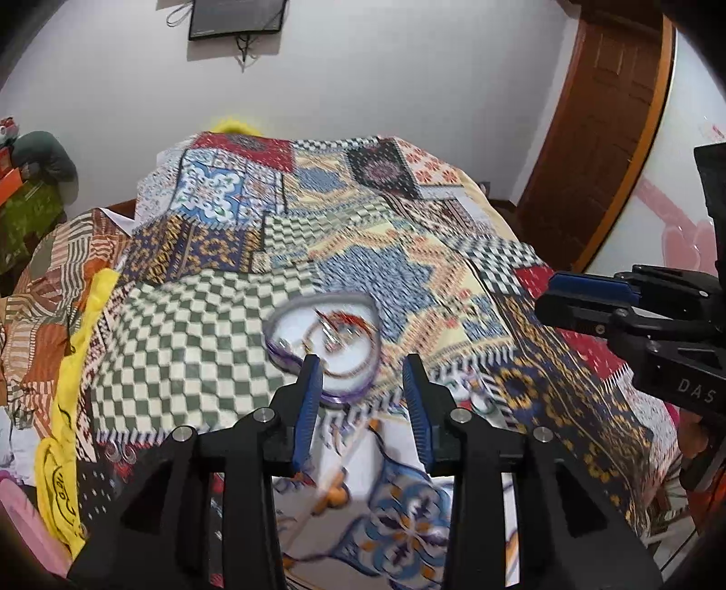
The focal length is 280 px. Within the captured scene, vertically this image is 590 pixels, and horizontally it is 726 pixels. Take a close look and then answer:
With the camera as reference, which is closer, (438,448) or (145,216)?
(438,448)

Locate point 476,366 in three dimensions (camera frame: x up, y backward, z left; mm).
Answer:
(-60, -210, -92)

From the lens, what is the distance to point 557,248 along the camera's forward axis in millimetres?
1621

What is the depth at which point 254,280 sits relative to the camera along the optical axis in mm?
302

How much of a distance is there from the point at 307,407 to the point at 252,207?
0.416m

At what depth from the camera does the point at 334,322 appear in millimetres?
239

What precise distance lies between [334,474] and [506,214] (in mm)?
2290

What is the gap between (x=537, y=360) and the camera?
22.8 centimetres

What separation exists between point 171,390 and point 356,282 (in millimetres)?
210

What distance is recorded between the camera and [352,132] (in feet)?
4.162

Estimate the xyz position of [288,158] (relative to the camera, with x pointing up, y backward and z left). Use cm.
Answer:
(32.7, -60.8, 18.3)

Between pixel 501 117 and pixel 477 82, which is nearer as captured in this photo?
pixel 477 82

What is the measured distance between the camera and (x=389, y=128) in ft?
4.297

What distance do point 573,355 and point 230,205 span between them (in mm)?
533

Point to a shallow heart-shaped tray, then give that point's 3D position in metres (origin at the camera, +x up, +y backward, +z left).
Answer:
[290,358], at (-0.051, -0.207, 0.057)

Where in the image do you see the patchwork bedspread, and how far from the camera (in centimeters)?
[195,344], 21.3 centimeters

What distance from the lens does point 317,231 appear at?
1.318ft

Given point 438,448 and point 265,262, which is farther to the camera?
point 265,262

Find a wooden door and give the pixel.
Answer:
(595, 135)

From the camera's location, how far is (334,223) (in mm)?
403
